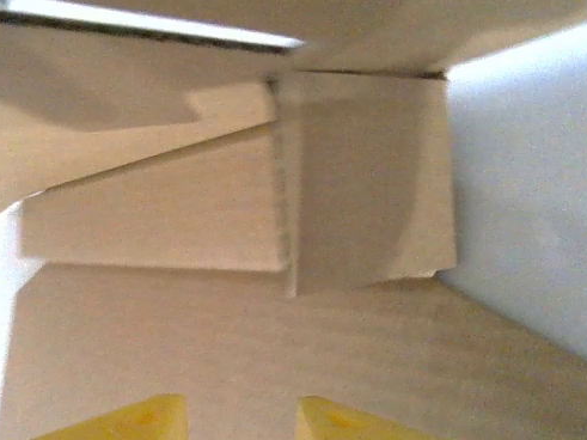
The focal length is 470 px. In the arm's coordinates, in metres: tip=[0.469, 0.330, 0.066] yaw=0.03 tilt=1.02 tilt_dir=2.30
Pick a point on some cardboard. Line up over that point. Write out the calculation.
Cardboard: at (105, 337)
Where the gripper would land: (378, 403)
Offset right in the image ≈ -0.154 m
Offset up in the image ≈ 0.024 m
Image right, in the arm's axes = (cos(yaw), sin(yaw)) = (cos(0.03), sin(0.03)) = (1.000, 0.030)
Image up, in the arm's axes = (-sin(yaw), cos(yaw)) = (-0.030, 1.000)
Move = offset right × image right + offset up × image up = -0.154 × (1.000, 0.030) + 0.024 × (-0.030, 1.000) = (-0.155, 0.019) m
Target = tip + move = (0.469, 0.330) + (-0.155, 0.019) = (0.314, 0.349) m
Distance to move = √((-0.155)² + 0.019²) = 0.156 m
Already lined up (within 0.02 m)? 0.156 ≥ 0.02, so no
